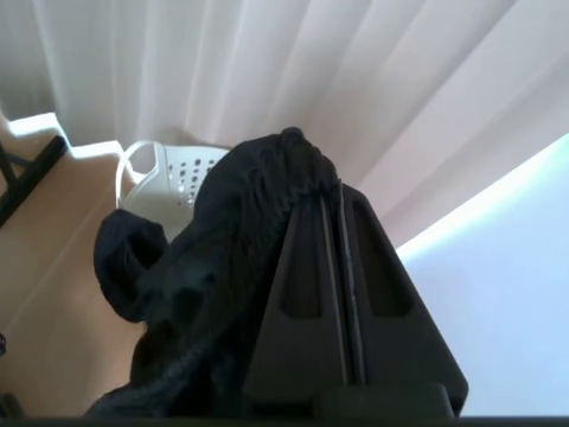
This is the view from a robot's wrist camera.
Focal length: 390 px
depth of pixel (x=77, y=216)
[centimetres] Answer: 108.8 centimetres from the camera.
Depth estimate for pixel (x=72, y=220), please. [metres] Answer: Close to 1.079 metres.
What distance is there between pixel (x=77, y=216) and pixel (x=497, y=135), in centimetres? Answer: roughly 105.8 centimetres
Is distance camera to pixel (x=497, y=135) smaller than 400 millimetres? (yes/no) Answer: no
